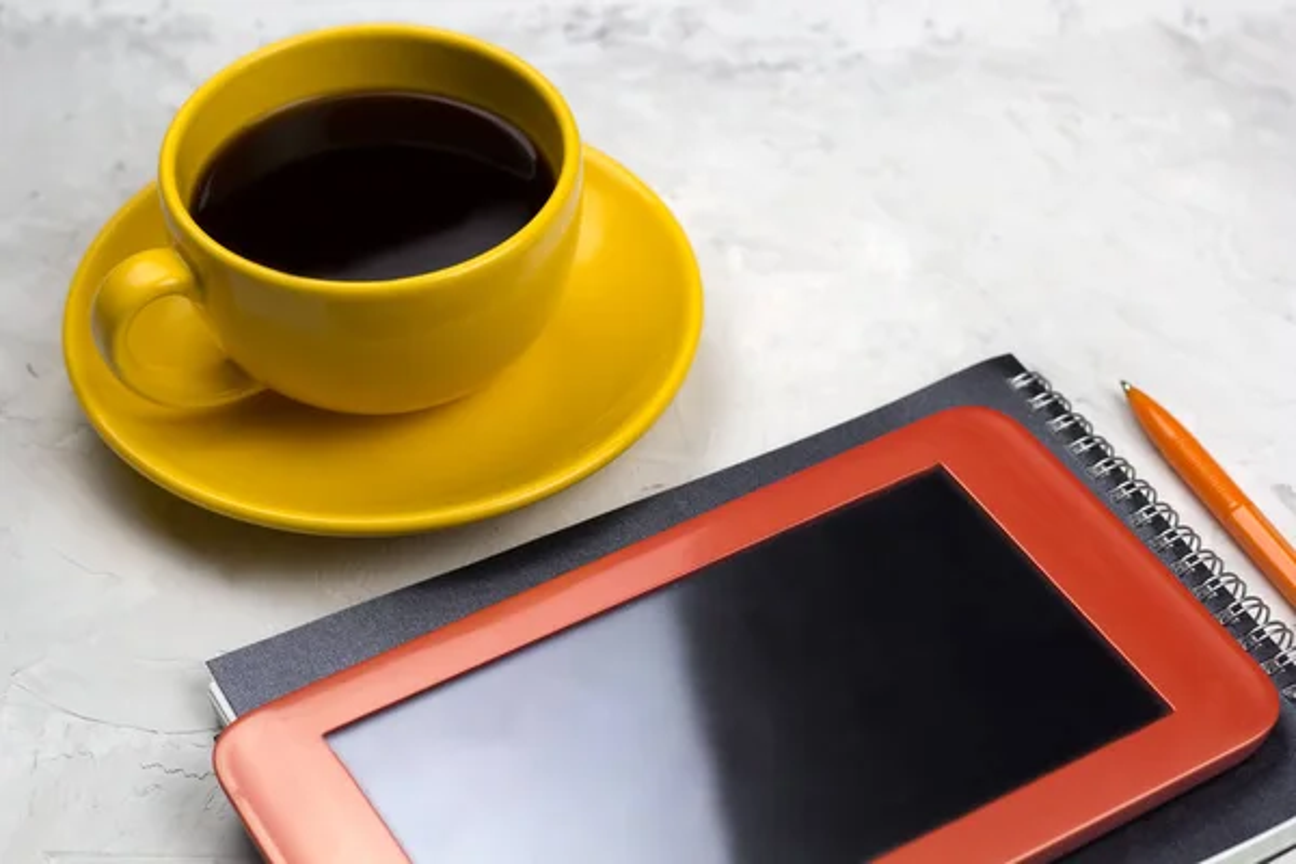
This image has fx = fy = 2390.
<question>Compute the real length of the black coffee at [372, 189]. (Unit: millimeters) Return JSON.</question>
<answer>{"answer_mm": 84}</answer>
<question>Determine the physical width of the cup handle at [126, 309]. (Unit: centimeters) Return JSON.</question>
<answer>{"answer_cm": 2.4}</answer>
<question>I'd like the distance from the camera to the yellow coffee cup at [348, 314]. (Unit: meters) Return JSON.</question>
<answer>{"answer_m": 0.515}</answer>
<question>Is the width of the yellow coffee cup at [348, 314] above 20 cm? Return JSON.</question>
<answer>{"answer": false}</answer>
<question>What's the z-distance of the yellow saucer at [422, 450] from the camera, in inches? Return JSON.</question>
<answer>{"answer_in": 21.8}</answer>
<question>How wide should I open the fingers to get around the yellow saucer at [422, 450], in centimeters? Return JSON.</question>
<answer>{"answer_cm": 13.9}</answer>
